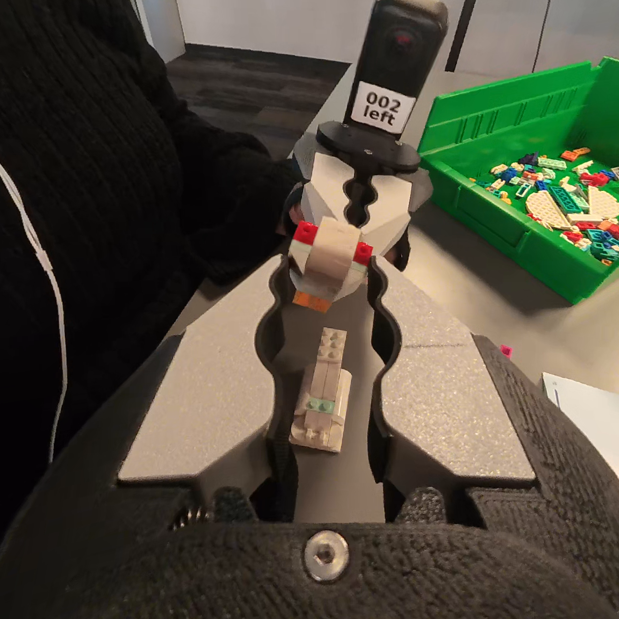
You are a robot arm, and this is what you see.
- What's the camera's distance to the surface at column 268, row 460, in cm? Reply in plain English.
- The range from the camera to the surface at column 268, row 460 is 7.5 centimetres.
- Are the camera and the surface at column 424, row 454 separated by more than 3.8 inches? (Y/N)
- N
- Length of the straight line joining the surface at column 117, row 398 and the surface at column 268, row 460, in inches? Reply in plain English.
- Straight-line distance, the surface at column 117, row 398 to the surface at column 268, row 460: 1.3 inches.
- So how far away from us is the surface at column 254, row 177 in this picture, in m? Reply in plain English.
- In this image, the depth of the surface at column 254, row 177 is roughly 0.341 metres.
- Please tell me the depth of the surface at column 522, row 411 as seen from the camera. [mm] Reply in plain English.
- Relative to the camera, the surface at column 522, row 411 sits at a depth of 73 millimetres.
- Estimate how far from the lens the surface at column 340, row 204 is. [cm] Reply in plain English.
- From the viewpoint of this photo, the surface at column 340, row 204 is 18.9 centimetres away.
